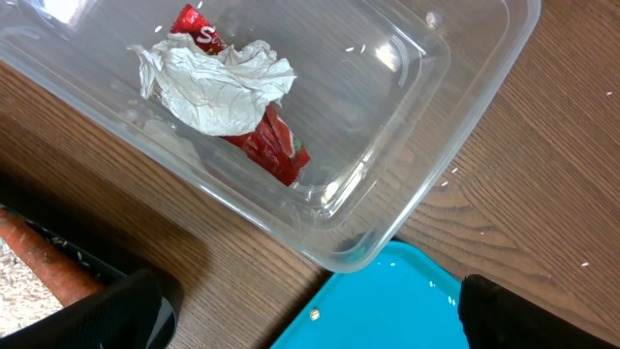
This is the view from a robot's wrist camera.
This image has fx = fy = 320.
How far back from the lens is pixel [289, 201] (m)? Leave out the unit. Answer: 0.261
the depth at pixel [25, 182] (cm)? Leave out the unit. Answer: 24.3
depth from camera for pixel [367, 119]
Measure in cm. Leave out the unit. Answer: 26.3
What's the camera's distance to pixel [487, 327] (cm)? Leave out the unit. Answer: 8.2
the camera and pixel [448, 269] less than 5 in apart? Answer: No
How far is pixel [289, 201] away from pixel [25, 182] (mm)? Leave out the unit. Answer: 206
